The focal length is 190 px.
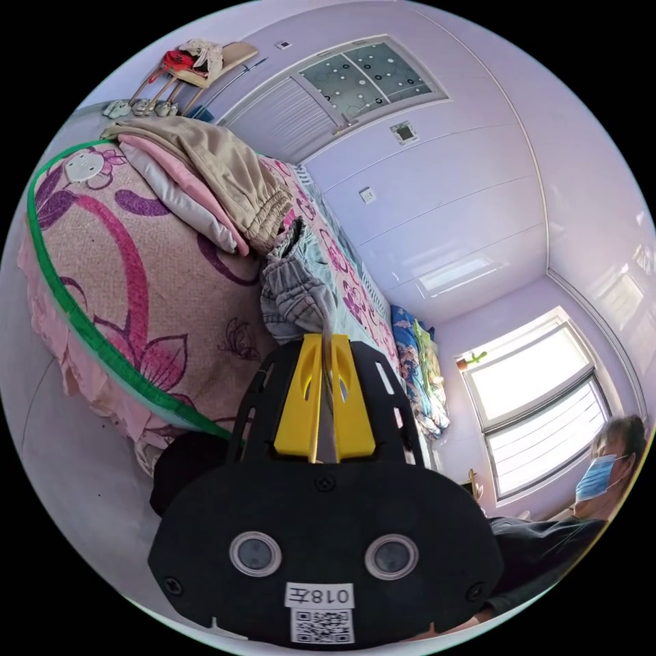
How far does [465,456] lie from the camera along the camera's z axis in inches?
43.42

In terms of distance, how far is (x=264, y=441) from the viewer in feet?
0.204

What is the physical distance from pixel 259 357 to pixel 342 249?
39.48 inches

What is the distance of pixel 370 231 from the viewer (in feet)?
4.820

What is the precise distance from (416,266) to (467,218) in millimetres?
675

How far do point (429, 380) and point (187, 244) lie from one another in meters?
1.493

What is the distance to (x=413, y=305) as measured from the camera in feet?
6.292

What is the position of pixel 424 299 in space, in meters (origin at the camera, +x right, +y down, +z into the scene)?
(0.991, -0.353, 1.857)

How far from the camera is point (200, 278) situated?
0.191 meters

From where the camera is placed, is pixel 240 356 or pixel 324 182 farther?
pixel 324 182

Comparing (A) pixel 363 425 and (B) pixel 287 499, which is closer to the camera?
(B) pixel 287 499

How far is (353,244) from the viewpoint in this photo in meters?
1.547

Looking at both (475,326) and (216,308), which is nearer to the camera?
(216,308)

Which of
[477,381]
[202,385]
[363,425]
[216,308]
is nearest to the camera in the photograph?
[363,425]

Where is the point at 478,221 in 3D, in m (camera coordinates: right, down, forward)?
(1.325, -0.994, 1.228)

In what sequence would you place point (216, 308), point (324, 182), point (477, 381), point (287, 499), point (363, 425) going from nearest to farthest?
point (287, 499) → point (363, 425) → point (216, 308) → point (324, 182) → point (477, 381)

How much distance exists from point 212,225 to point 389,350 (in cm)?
114.0

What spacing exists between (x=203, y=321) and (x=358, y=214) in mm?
1573

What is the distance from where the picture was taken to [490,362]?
1.496 metres

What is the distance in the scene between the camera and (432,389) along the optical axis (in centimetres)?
125.2

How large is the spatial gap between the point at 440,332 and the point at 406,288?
68.8cm

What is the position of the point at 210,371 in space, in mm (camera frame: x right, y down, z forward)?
(-128, 41, 181)

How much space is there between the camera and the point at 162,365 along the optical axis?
13.6 centimetres
